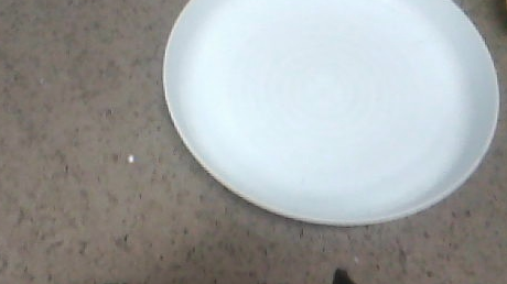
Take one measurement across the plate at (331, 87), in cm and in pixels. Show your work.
True size ≈ 18.2 cm
Opposite edges: (165, 93), (497, 93)
Apparent size = 497 - 165 = 332 px
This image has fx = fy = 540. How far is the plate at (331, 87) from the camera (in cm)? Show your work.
Depth = focal length · true size / apparent size = 540 · 18.2 / 332 = 29.6 cm
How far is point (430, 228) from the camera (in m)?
0.285
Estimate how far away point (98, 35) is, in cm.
32.5
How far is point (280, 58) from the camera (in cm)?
32.1
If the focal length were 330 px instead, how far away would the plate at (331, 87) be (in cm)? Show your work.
Depth = focal length · true size / apparent size = 330 · 18.2 / 332 = 18.1 cm
